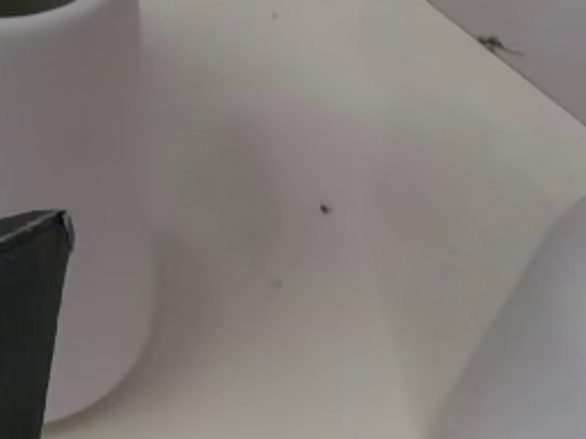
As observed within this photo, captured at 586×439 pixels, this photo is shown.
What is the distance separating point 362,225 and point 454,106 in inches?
3.71

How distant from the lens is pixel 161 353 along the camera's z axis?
0.290m

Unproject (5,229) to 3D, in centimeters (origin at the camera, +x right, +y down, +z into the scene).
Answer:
(-2.9, 0.1, 9.2)

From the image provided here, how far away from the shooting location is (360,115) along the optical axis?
0.393 meters

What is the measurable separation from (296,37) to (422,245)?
0.127 m

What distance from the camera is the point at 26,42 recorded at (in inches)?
6.72

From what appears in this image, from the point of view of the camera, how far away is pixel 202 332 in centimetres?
30.0

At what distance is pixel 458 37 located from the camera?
0.450 meters

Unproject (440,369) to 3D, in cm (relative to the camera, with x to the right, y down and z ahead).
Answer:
(5.0, 5.1, 31.5)

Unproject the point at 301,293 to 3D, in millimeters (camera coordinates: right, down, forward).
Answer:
(3, 26, 321)

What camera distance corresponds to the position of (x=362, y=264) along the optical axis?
0.337 metres

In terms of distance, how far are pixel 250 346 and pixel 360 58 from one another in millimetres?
173

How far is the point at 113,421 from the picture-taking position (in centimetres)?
27.0

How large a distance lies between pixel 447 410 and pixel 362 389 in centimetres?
3.2

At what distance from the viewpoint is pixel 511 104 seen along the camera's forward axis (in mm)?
423

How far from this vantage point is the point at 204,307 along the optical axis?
30.6 centimetres

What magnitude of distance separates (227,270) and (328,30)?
158 mm

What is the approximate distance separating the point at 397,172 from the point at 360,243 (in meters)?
0.045
